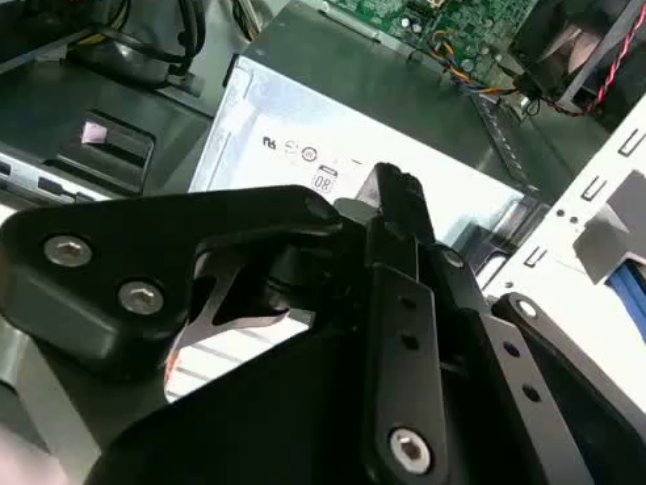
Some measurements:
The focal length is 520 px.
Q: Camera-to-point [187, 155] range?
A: 31.5 cm
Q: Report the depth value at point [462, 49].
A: 32.1 cm
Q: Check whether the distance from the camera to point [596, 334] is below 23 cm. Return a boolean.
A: false
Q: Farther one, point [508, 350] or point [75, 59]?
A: point [75, 59]
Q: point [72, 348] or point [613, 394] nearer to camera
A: point [72, 348]
